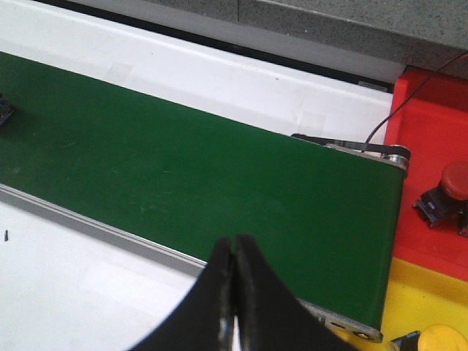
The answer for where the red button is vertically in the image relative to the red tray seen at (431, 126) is down.
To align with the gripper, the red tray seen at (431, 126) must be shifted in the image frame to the left.
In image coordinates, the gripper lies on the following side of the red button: left.
